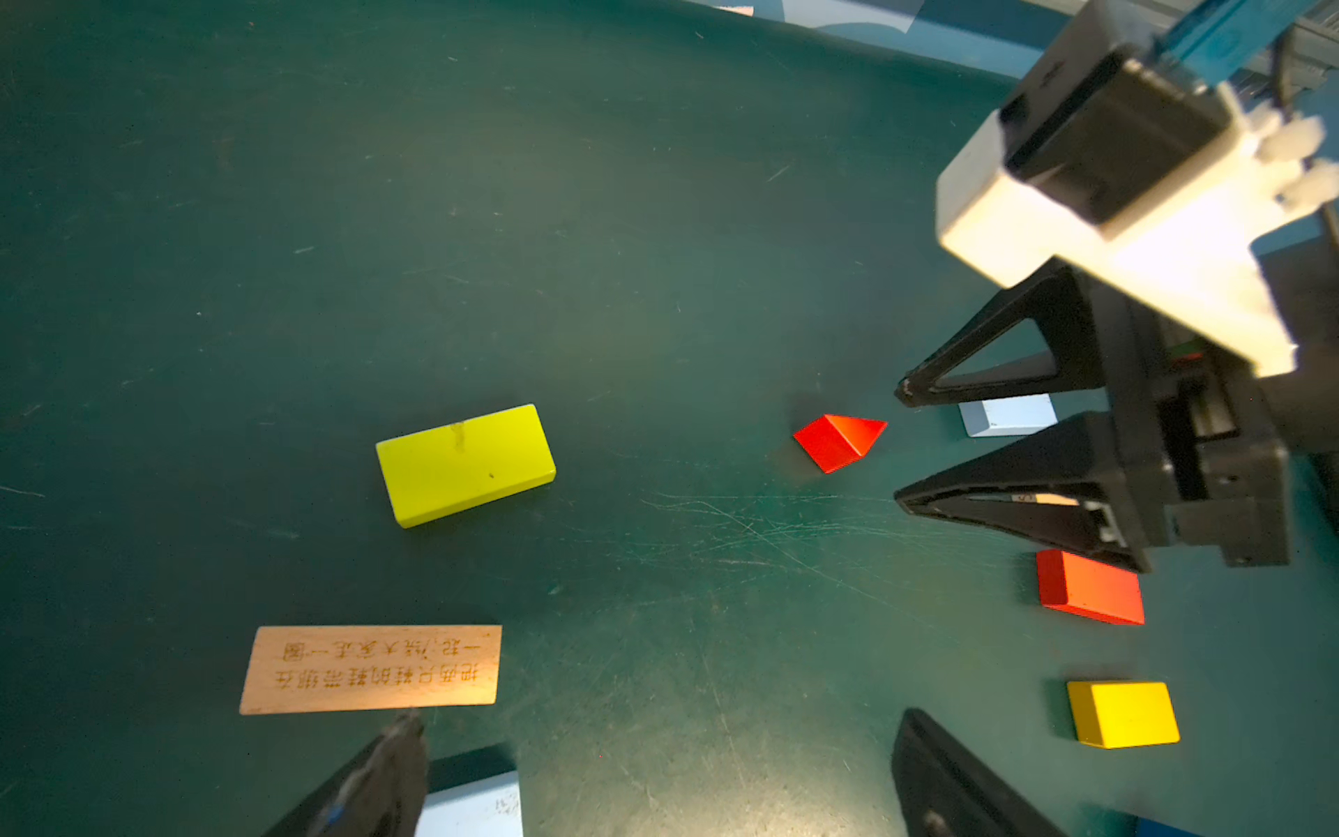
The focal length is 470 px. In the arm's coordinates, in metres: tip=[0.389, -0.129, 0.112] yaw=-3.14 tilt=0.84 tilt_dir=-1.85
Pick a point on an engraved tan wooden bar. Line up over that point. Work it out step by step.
Engraved tan wooden bar: pixel (374, 667)
Where the gripper would land: (591, 650)
Gap right in the picture ≈ -0.074 m
Gap up in the picture ≈ -0.003 m
Picture right, in the arm's axes = (cos(yaw), sin(yaw)) = (cos(-3.14), sin(-3.14)) = (-1.000, -0.002)
Picture up, in the arm's axes = (-sin(yaw), cos(yaw)) = (0.002, -1.000)
Move = gap right × picture right + gap up × picture up = -0.074 × (-1.000, -0.002) + (-0.003) × (0.002, -1.000) = (0.074, 0.003) m
Target = tip + move = (0.389, -0.129) + (0.074, 0.003) = (0.463, -0.126) m
Distance to move = √(0.074² + 0.003²) = 0.074 m
Lined up to begin with (within 0.02 m)? 0.074 ≥ 0.02, so no
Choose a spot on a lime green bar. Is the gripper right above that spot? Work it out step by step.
Lime green bar: pixel (468, 465)
Where the gripper would land: (591, 650)
Gap right in the picture ≈ -0.052 m
Gap up in the picture ≈ 0.063 m
Picture right, in the arm's axes = (cos(yaw), sin(yaw)) = (cos(-3.14), sin(-3.14)) = (-1.000, -0.002)
Picture up, in the arm's axes = (-sin(yaw), cos(yaw)) = (0.002, -1.000)
Move = gap right × picture right + gap up × picture up = -0.052 × (-1.000, -0.002) + 0.063 × (0.002, -1.000) = (0.052, -0.063) m
Target = tip + move = (0.389, -0.129) + (0.052, -0.063) = (0.441, -0.192) m
Distance to move = √(0.052² + (-0.063)²) = 0.082 m
Lined up (within 0.02 m)? 0.082 ≥ 0.02, so no
